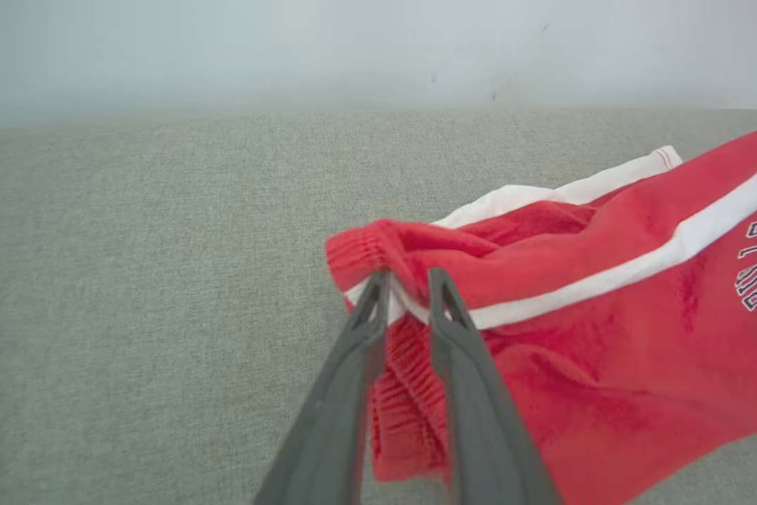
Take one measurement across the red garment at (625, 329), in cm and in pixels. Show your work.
Physical span ~ 17.4 cm
Edges: (587, 179), (663, 479)
Span in pixels = sqrt((663 - 587)**2 + (479 - 179)**2) = 309 px
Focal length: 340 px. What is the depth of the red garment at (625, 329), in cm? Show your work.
Distance = focal length * physical span / span in pixels = 340 * 17.4 / 309 = 19.1 cm
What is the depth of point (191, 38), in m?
0.314
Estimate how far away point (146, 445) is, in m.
0.134
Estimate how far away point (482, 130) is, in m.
0.274
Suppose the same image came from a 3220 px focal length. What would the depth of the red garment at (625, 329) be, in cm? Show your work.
Distance = focal length * physical span / span in pixels = 3220 * 17.4 / 309 = 181.3 cm
